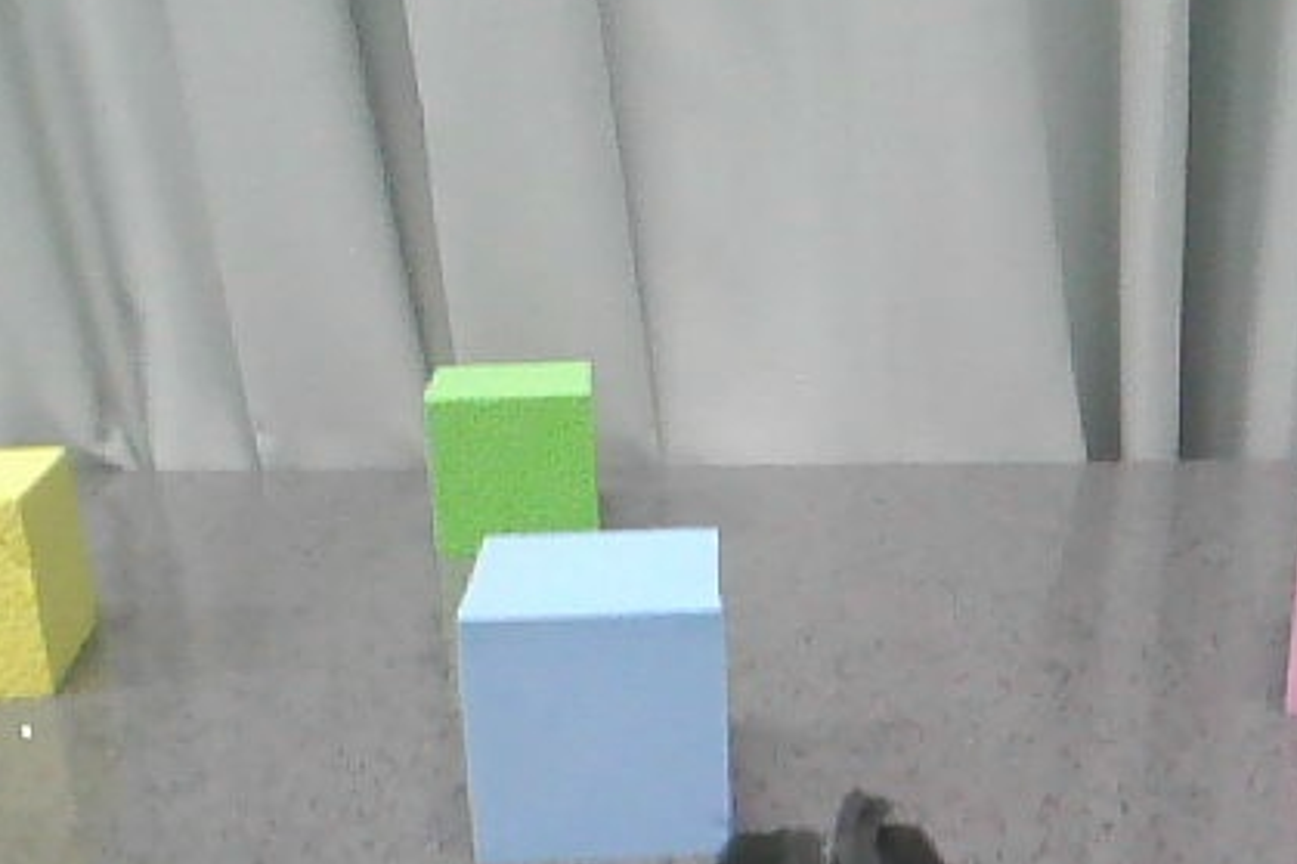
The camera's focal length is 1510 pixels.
Would the robot find the smoother blue block at (589, 636) too wide for its fingers, which open to 30 mm? True or false?
Answer:
true
Relative to the camera, is the green cube at (506, 425) closer or farther than the smoother blue block at (589, 636)?
Answer:
farther
Ignoring horizontal offset, is the smoother blue block at (589, 636) down or up from the green cube at (506, 425) in the frame?
Answer:
down
